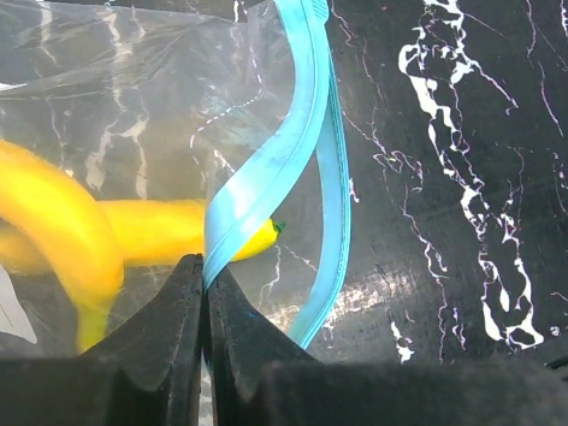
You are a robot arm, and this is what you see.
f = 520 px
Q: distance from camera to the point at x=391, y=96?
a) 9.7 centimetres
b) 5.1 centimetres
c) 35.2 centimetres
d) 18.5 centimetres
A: c
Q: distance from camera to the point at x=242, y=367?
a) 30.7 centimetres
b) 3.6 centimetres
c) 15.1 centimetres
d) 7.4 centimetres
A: d
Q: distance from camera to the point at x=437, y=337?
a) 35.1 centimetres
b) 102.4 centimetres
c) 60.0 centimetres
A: a
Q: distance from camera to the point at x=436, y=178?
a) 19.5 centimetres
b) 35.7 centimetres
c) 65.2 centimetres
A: b
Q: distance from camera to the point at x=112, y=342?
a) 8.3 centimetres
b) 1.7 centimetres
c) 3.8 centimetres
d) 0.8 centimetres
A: a
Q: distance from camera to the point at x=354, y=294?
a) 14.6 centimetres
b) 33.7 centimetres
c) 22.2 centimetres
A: b
